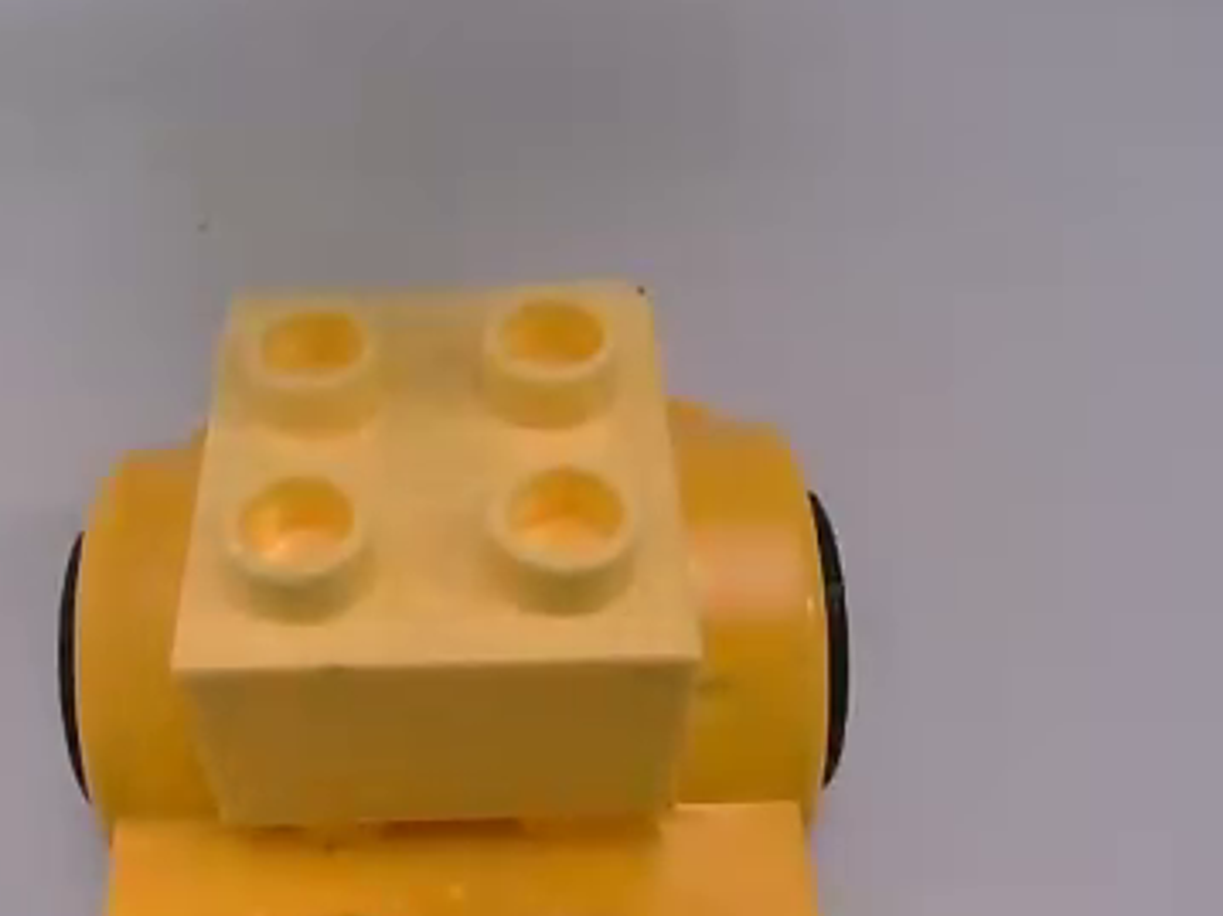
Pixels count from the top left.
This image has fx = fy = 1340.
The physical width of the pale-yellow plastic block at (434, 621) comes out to 32 mm.
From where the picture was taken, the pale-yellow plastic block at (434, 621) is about 82 mm away.
